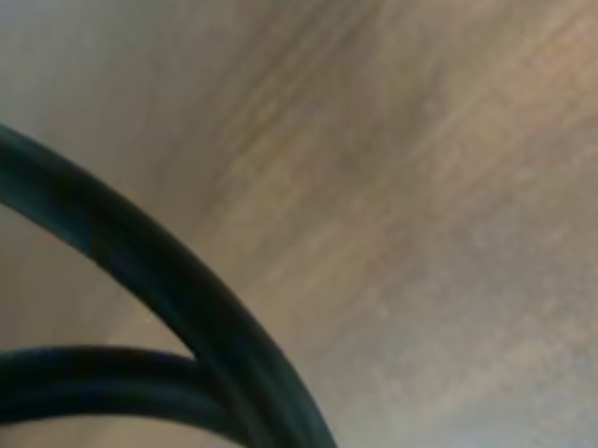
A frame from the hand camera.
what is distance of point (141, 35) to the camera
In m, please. 0.494m from the camera.
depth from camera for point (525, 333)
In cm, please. 34.9cm or so.
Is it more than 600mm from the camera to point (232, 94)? no
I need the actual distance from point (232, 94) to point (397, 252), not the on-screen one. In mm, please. My estimate is 134mm.
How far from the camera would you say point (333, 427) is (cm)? I'd say 44.8cm.
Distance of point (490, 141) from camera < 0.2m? no
